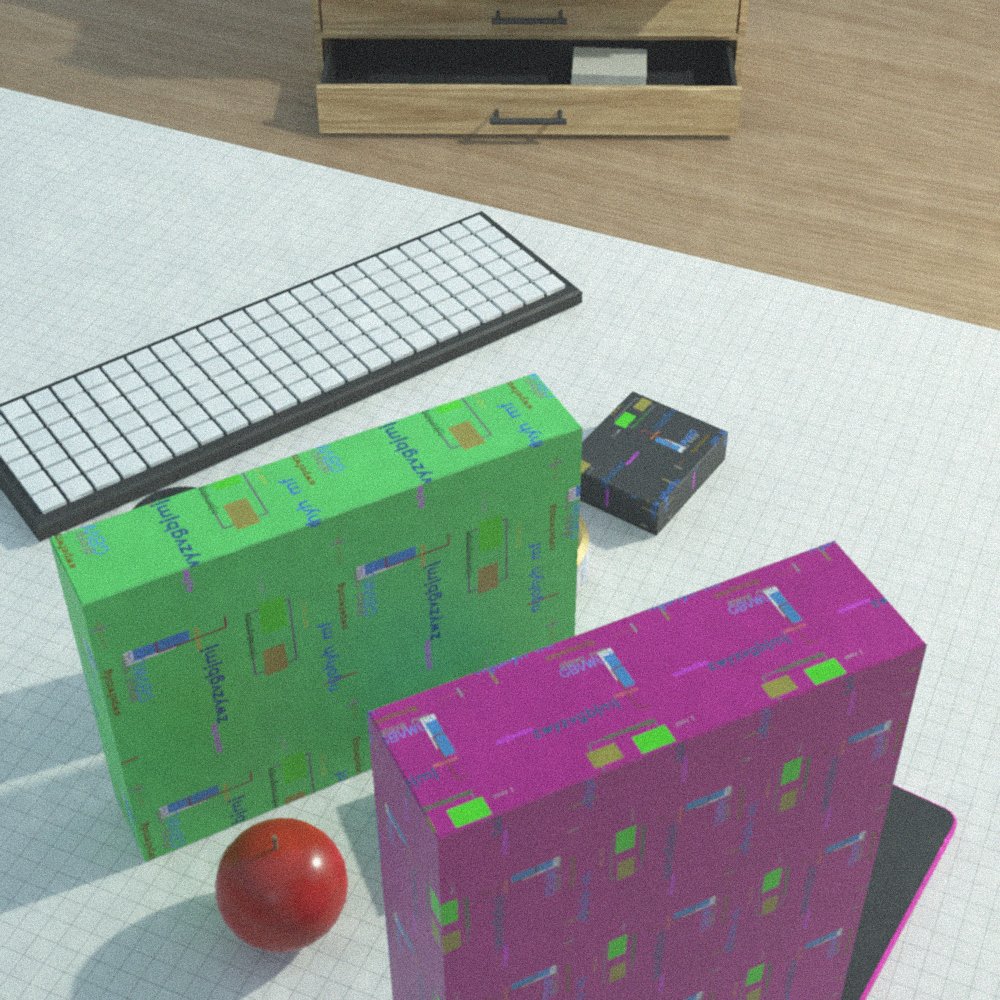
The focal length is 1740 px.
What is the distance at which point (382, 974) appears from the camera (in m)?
0.88

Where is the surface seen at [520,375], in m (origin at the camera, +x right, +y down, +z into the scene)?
(0.015, -0.088, 1.230)

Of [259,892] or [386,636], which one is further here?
[386,636]

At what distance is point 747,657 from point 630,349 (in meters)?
0.65

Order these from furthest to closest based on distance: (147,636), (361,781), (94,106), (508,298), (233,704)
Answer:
(94,106), (508,298), (361,781), (233,704), (147,636)

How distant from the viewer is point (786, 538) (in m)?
1.11

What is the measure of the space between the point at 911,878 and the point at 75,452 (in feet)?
1.95

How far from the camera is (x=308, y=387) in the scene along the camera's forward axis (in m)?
1.20

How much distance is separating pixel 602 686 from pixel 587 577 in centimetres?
47.2

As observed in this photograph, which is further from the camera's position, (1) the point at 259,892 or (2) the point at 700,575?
(2) the point at 700,575

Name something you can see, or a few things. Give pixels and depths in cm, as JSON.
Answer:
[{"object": "keyboard", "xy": [267, 370], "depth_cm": 120.8}]

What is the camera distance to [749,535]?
43.75 inches

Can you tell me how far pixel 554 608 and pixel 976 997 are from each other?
0.30 metres

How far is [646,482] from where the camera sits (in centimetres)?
111.0

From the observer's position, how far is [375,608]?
35.13 inches

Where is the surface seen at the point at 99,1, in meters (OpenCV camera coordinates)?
(-0.728, -0.907, 3.159)

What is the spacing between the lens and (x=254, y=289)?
1.30 m

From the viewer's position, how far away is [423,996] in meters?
0.67
